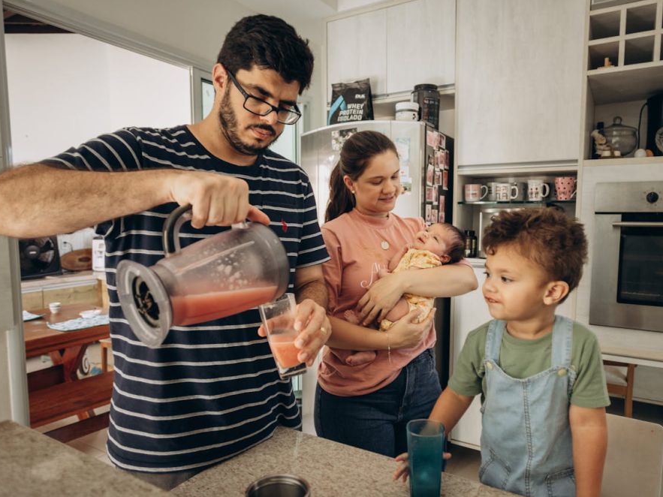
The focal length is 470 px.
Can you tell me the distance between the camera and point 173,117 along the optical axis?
15.2 ft

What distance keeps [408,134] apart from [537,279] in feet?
5.63

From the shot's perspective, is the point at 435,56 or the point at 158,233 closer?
the point at 158,233

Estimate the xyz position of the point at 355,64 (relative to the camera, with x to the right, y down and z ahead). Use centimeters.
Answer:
(16, -125, 319)

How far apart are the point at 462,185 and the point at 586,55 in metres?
0.93

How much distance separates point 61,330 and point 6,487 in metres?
2.97

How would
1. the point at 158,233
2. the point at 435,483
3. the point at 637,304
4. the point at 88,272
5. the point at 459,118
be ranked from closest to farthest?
the point at 435,483 → the point at 158,233 → the point at 637,304 → the point at 459,118 → the point at 88,272

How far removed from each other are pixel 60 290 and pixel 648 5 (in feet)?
17.2

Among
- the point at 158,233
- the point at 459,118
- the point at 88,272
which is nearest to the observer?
the point at 158,233

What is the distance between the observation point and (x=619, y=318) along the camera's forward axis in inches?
92.3

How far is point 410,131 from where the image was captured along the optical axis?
2.69m

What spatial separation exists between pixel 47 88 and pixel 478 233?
494 cm

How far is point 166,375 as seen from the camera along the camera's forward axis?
3.39 ft

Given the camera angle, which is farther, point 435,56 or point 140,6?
point 435,56

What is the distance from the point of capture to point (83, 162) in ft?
2.96

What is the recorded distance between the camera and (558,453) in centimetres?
111

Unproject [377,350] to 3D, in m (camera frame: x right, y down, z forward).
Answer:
(0.14, 0.31, 1.43)

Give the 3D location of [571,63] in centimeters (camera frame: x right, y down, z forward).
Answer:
(127, -98, 248)

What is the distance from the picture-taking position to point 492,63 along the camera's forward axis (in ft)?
8.86

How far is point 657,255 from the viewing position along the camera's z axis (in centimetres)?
226

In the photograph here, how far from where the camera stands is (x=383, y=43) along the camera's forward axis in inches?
121

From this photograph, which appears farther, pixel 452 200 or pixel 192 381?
pixel 452 200

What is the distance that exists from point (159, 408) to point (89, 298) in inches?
183
